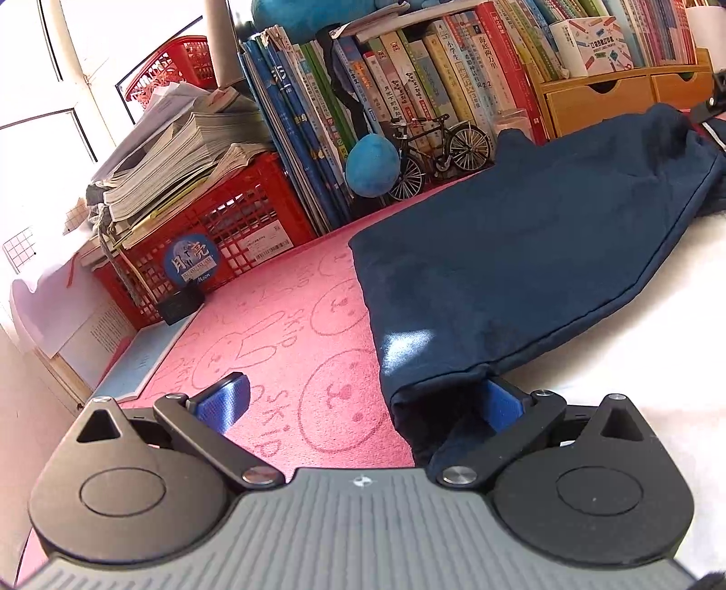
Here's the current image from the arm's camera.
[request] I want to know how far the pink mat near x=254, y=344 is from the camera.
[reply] The depth of the pink mat near x=254, y=344 is 284 millimetres.
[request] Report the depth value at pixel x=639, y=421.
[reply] From the viewpoint of this photo, pixel x=639, y=421 is 64 millimetres away.
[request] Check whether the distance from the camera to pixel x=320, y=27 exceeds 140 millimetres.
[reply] yes
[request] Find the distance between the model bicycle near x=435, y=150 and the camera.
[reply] The model bicycle near x=435, y=150 lies at roughly 422 millimetres from the camera.
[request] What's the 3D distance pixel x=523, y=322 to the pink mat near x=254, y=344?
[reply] Going straight from pixel x=523, y=322 to the pink mat near x=254, y=344 covers 224 millimetres.
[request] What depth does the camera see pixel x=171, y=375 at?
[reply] The distance between the lens and pixel x=171, y=375 is 306 millimetres.
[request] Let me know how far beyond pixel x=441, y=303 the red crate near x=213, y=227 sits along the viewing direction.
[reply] Relative to the camera, the red crate near x=213, y=227 is deeper than pixel x=441, y=303 by 260 millimetres.
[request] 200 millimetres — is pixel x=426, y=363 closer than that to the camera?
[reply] yes
